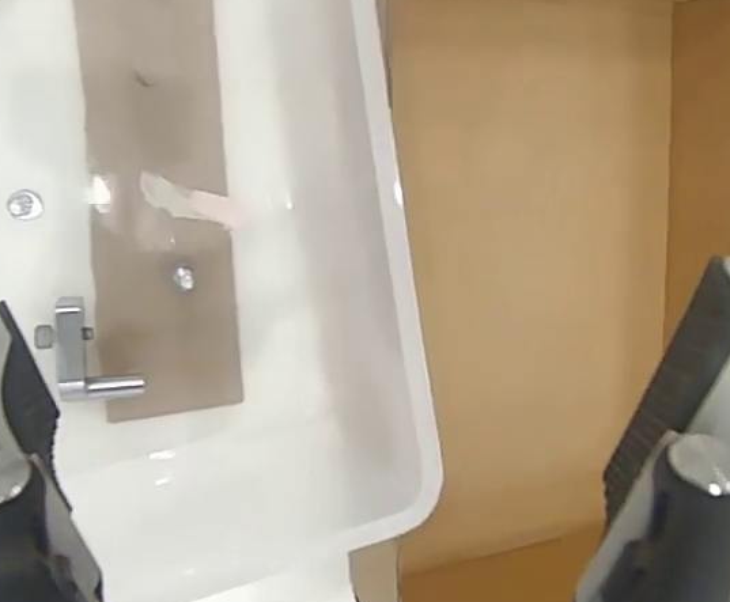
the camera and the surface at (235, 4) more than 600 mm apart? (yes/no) No
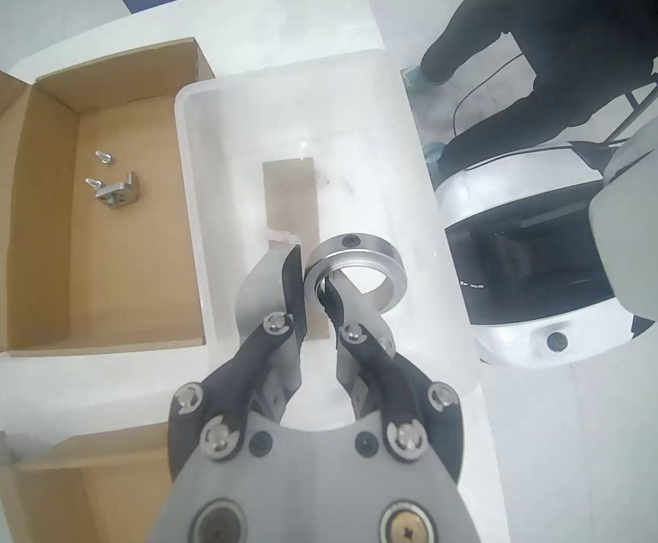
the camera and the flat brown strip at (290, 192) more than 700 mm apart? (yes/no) No
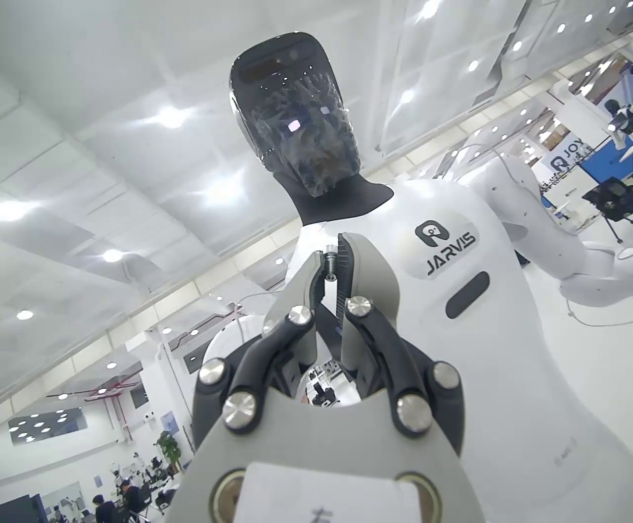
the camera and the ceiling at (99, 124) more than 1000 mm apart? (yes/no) Yes
